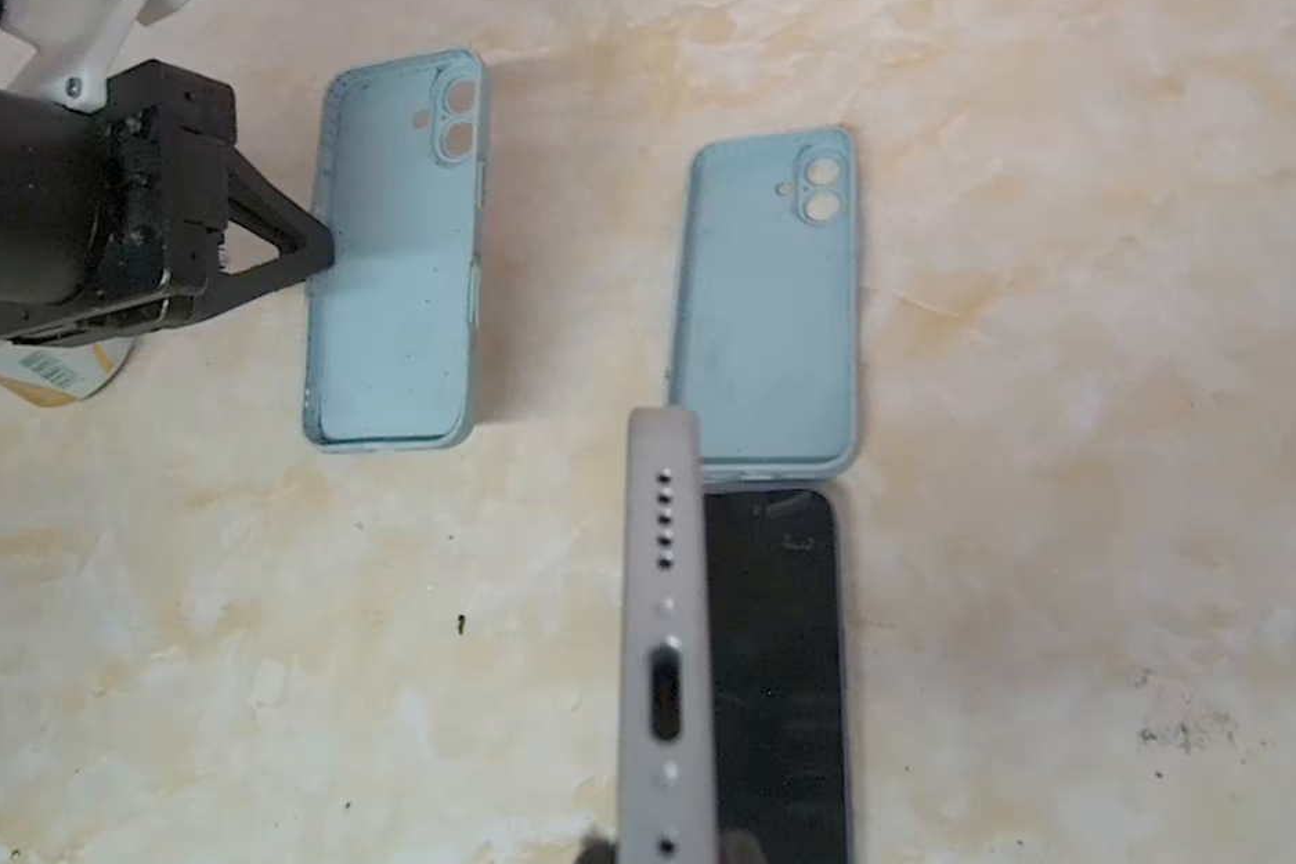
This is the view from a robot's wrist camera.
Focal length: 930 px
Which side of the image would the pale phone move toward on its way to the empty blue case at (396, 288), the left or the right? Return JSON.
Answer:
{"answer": "left"}
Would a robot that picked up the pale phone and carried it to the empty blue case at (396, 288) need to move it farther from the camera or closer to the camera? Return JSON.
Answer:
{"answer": "farther"}
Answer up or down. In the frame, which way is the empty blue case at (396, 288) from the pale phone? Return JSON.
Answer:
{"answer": "up"}
